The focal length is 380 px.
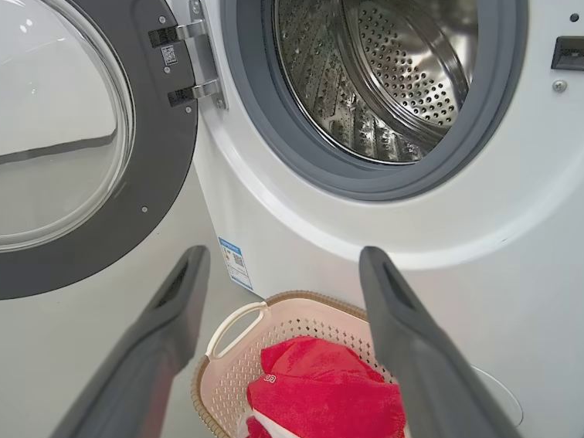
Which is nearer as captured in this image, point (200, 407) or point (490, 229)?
point (490, 229)

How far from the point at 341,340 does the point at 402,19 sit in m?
0.51

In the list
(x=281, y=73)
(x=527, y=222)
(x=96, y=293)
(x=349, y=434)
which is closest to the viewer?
(x=527, y=222)

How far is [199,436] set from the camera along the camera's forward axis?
0.54 metres

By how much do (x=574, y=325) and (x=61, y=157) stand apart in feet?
1.71

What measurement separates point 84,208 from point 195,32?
9.87 inches

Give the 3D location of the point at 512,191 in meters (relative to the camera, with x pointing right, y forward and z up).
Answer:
(0.178, 0.315, 0.023)

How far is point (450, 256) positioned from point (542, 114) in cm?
15.7

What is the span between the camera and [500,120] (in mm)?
296

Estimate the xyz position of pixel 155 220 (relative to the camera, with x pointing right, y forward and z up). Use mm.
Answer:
(-188, 512, -2)

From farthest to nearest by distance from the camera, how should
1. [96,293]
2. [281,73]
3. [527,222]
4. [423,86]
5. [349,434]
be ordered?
[96,293] > [423,86] > [281,73] > [349,434] > [527,222]

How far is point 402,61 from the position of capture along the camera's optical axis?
629mm

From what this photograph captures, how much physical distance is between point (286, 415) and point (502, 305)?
244 mm

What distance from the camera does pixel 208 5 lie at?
16.78 inches

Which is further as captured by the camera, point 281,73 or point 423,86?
point 423,86

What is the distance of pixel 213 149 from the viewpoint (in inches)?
21.69

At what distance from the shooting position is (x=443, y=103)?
0.63 metres

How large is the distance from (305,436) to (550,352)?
0.24 metres

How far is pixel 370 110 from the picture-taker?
641mm

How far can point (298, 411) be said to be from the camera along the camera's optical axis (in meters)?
0.41

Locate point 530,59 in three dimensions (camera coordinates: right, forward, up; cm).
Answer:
(16.3, 25.9, 11.0)

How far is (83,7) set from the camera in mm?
365

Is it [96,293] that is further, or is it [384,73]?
[96,293]
